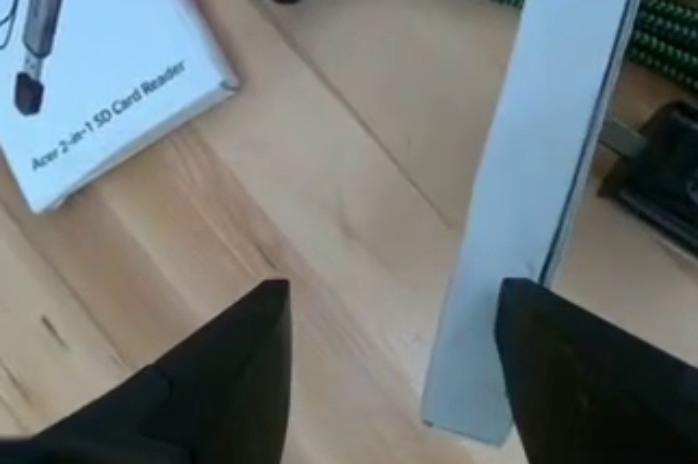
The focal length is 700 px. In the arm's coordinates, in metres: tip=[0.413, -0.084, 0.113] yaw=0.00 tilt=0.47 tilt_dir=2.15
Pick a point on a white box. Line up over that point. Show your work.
White box: at (70, 22)
Where the gripper would land: (474, 264)
Gap right in the image ≈ -0.132 m
Gap up in the image ≈ 0.082 m
Image right, in the arm's axes = (cos(yaw), sin(yaw)) = (cos(0.00), sin(0.00)) = (1.000, 0.000)
Image up, in the arm's axes = (-sin(yaw), cos(yaw)) = (0.000, 1.000)
Move = gap right × image right + gap up × image up = -0.132 × (1.000, 0.000) + 0.082 × (0.000, 1.000) = (-0.132, 0.082) m
Goal = tip + move = (0.413, -0.084) + (-0.132, 0.082) = (0.281, -0.002) m
Distance to move = √((-0.132)² + 0.082²) = 0.155 m
Lined up to begin with (within 0.02 m)? 0.155 ≥ 0.02, so no
